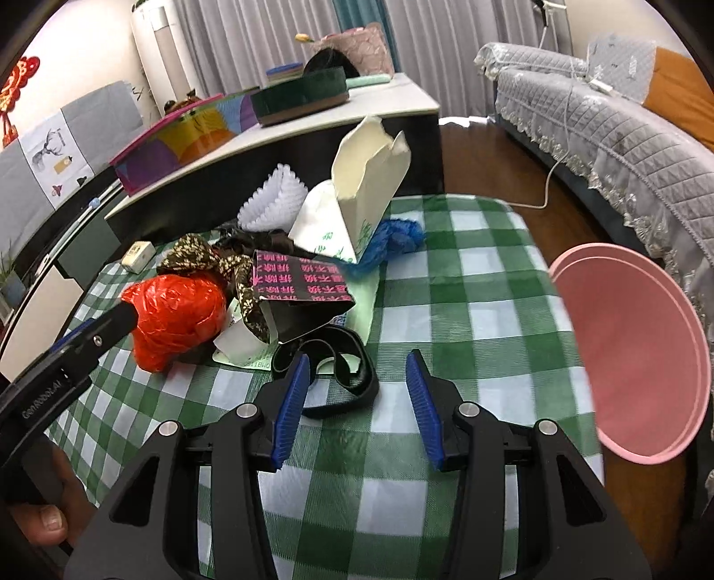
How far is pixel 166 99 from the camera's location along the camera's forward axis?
1184 mm

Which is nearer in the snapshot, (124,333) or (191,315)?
(124,333)

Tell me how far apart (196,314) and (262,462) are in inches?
5.45

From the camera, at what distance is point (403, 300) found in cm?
19.3

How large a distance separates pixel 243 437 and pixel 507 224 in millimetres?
258

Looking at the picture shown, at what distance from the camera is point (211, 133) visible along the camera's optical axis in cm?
30.2

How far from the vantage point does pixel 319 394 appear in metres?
0.157

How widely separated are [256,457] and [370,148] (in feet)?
0.500

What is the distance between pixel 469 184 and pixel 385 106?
2.490 feet

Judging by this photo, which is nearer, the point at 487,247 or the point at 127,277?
the point at 487,247

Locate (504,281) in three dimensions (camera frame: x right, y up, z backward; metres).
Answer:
(0.109, 0.009, -0.182)

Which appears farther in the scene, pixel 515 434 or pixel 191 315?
pixel 191 315

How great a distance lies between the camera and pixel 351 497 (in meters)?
0.111

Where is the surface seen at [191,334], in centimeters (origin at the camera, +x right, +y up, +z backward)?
(-11.7, -2.9, -16.7)

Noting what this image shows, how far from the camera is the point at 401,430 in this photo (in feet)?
0.433

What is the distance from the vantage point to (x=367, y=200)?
0.478 ft

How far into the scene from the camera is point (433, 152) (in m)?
0.245
